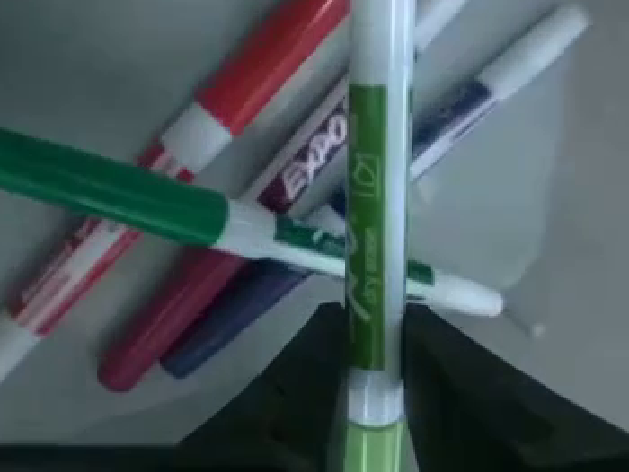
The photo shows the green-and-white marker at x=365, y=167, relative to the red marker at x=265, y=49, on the right.
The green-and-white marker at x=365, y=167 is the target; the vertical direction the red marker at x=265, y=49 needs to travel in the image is down.
